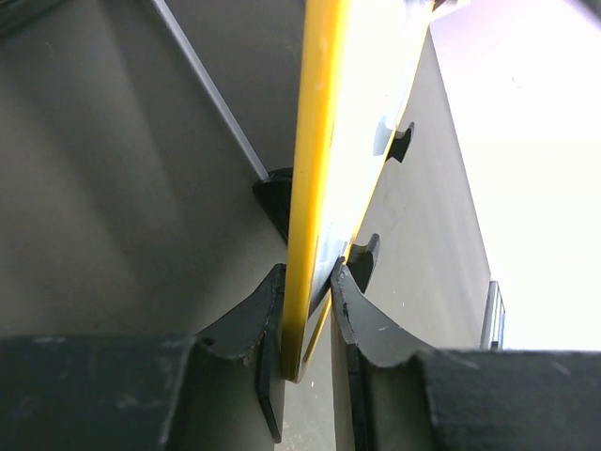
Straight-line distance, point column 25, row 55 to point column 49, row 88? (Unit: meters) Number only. 0.009
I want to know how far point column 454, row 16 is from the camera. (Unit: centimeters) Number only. 67.2
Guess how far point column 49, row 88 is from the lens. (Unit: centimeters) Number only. 10.6
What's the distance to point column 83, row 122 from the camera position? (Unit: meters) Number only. 0.113
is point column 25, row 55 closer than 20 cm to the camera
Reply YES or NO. YES.
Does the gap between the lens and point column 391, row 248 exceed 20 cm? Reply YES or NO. YES.
